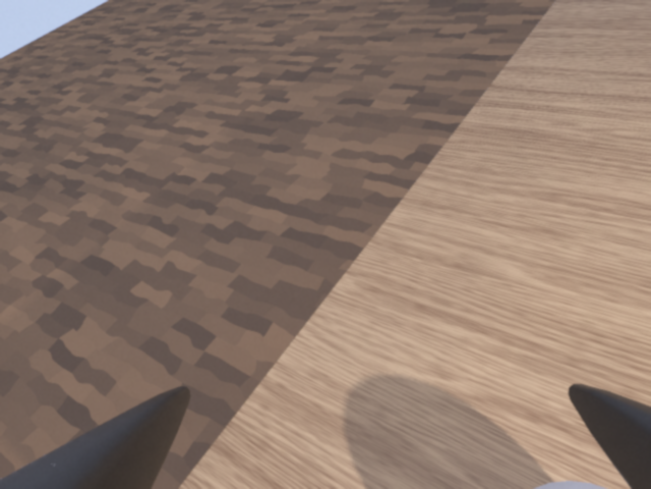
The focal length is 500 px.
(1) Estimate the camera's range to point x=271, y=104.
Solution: I'd estimate 2117 mm.
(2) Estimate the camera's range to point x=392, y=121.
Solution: I'd estimate 1778 mm.
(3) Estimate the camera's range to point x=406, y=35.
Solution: I'd estimate 2284 mm.
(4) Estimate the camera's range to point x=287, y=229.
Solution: I'd estimate 1489 mm.
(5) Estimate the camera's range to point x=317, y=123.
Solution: I'd estimate 1900 mm.
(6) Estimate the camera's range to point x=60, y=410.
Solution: I'd estimate 1209 mm.
